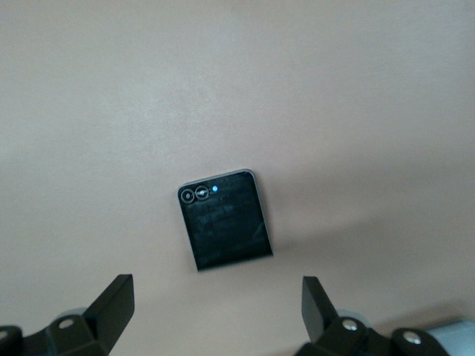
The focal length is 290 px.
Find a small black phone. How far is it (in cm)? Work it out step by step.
Position in the image: (224, 219)
Edge pixels: (214, 177), (234, 263)
Apparent size = √((234 − 214)² + (263 − 177)²) = 88 px
Physical size ≈ 8.5 cm
Depth = focal length × physical size / apparent size = 290 × 8.5 / 88 = 28.0 cm
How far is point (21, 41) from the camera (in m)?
0.27
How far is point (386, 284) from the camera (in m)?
0.27
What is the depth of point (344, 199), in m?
0.27
